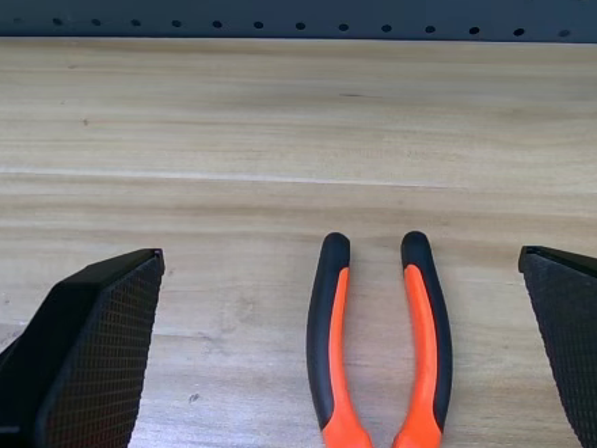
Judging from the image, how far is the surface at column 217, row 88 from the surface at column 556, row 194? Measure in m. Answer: About 0.187 meters.
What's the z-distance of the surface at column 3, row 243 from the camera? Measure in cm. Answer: Somewhere near 24.3 centimeters.
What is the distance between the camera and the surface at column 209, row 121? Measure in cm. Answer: Looks like 28.8 centimeters.
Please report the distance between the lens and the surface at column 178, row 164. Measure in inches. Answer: Its depth is about 10.6 inches.
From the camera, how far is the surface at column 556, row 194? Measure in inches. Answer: 10.0 inches or so.
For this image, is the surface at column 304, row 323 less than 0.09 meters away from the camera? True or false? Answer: False.
